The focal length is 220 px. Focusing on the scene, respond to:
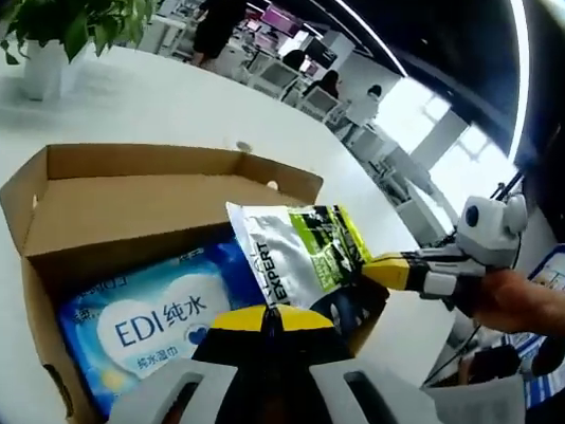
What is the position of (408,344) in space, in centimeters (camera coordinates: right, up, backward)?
(25.3, -26.3, -33.5)

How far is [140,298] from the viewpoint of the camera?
0.131 meters

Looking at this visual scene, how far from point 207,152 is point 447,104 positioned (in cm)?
596.7

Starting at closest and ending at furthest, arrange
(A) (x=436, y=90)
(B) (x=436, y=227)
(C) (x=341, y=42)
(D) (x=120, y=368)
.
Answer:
1. (D) (x=120, y=368)
2. (B) (x=436, y=227)
3. (A) (x=436, y=90)
4. (C) (x=341, y=42)

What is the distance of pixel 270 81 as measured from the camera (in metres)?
2.294

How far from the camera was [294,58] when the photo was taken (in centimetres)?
209.2

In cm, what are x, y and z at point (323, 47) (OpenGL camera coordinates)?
(74.8, 288.3, -310.1)

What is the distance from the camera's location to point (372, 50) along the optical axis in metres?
4.706

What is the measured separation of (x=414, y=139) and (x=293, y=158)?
5309 millimetres

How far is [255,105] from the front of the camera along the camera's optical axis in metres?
0.752

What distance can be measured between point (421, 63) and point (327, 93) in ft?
10.572

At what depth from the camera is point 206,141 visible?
1.336ft

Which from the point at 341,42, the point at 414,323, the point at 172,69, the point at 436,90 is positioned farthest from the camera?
the point at 341,42

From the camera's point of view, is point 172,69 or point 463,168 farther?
point 463,168

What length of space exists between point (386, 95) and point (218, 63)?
4766 millimetres

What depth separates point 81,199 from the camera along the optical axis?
0.136 m

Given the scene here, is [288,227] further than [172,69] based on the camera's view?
No

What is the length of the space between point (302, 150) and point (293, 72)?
6.736ft

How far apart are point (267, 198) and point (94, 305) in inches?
8.38

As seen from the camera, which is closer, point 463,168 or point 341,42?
point 463,168

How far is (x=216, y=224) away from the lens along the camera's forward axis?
6.66 inches

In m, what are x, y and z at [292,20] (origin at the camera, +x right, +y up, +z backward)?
(0.184, 2.836, -2.416)

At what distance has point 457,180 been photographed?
371.4 centimetres
